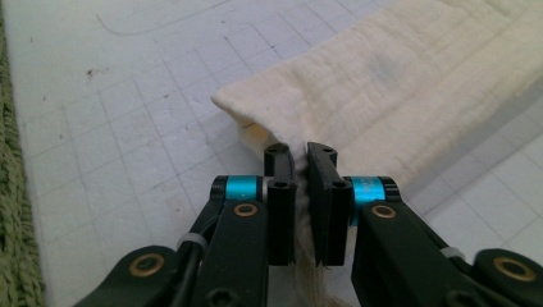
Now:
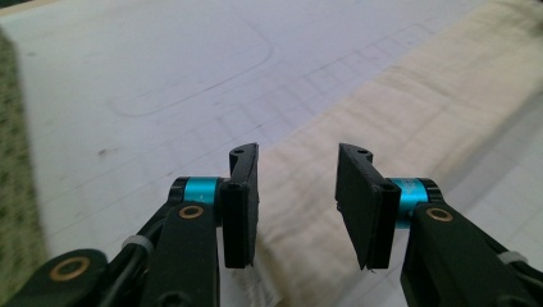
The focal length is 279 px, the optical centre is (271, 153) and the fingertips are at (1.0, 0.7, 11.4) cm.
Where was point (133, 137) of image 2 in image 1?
[126, 57]
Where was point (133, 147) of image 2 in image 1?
[126, 67]
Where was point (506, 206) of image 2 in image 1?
out of view
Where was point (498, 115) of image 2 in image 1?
out of view
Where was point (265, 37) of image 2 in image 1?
out of view
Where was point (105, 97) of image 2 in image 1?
[95, 14]
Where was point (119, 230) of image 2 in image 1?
[106, 154]
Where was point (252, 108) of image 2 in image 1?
[265, 27]
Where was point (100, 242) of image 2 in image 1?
[85, 167]
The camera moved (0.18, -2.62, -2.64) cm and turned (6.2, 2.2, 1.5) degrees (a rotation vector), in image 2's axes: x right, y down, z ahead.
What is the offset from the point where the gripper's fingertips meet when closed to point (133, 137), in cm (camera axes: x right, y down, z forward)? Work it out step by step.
Match in image 1: (126, 57)
Lens distortion: small
Without the rotation = (126, 57) rotated by (-6.2, -2.2, -1.5) degrees = (115, 92)
Shift in y = 92 - 137 = -45 px
Pixels from centre = 92 - 153 = -61 px
Depth = (focal length · move down - pixels from centre · move ahead) / shift = (279 · (-2.62) - (-61) · (-2.64)) / (-45) = (-730.98 - 161.04) / (-45) = -892.02 / (-45) = 19.8 cm
Right of the camera = (x - centre x) · depth / focal length = (133 - 271) · 19.8 / 279 = -9.8 cm
Down from the camera = (y - centre y) · depth / focal length = (137 - 153) · 19.8 / 279 = -1.1 cm
From the fingertips = (right, down, depth) - fingertips = (-9.8, -1.1, 19.8) - (1.0, 0.7, 11.4) = (-10.8, -1.8, 8.4) cm
Would closing now pinch that exact spot? no
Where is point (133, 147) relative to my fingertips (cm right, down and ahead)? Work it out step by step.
Match in image 1: (126, 67)
Lens distortion: small
Without the rotation = (126, 67) rotated by (-6.2, -2.2, -1.5) degrees = (114, 102)
Shift in y = 102 - 147 = -45 px
Pixels from centre = 102 - 153 = -51 px
Depth = (focal length · move down - pixels from centre · move ahead) / shift = (279 · (-2.62) - (-51) · (-2.64)) / (-45) = (-730.98 - 134.64) / (-45) = -865.62 / (-45) = 19.2 cm
Right of the camera = (x - centre x) · depth / focal length = (133 - 271) · 19.2 / 279 = -9.5 cm
Down from the camera = (y - centre y) · depth / focal length = (147 - 153) · 19.2 / 279 = -0.4 cm
From the fingertips = (right, down, depth) - fingertips = (-9.5, -0.4, 19.2) - (1.0, 0.7, 11.4) = (-10.5, -1.1, 7.8) cm
Would closing now pinch that exact spot? no
